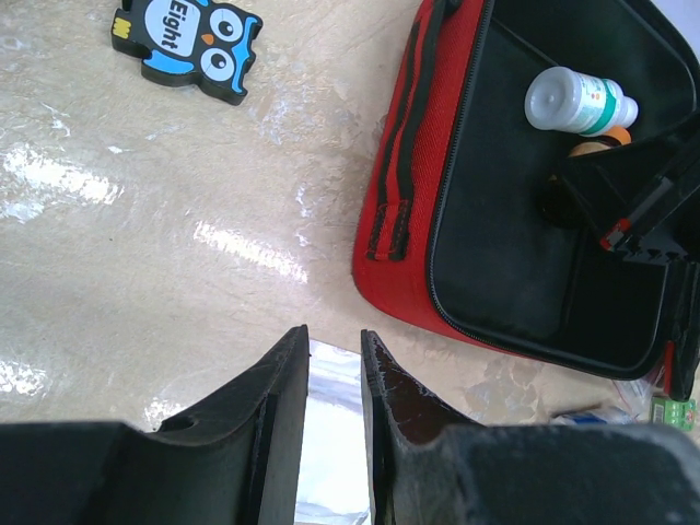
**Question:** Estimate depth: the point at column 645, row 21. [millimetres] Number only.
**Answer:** 303

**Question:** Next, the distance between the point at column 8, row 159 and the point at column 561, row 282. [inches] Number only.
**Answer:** 15.7

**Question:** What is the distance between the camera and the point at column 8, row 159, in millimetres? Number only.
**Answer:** 203

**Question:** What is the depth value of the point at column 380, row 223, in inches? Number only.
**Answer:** 10.1

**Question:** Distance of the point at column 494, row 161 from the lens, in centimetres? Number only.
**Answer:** 34.1

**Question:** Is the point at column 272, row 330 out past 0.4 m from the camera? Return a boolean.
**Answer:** False

